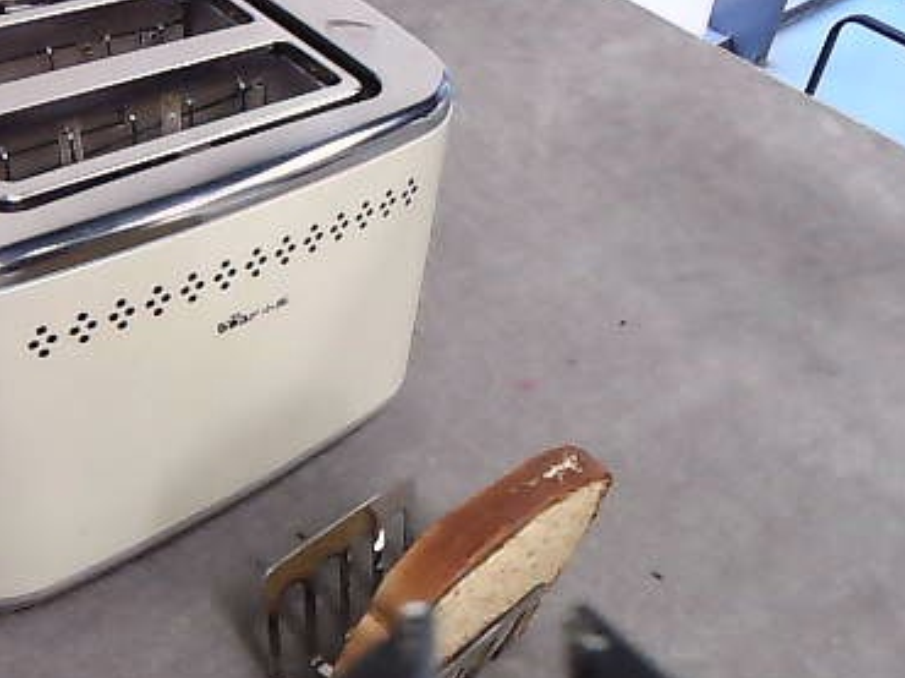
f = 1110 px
After the gripper moves 350 mm in its pointing direction, are the fingertips beyond the point level with the toaster? Answer yes or no.

yes

Seen in the photo, is the toaster positioned left or right of the bread?

left

The direction from the bread to the toaster in the image: down or up?

up

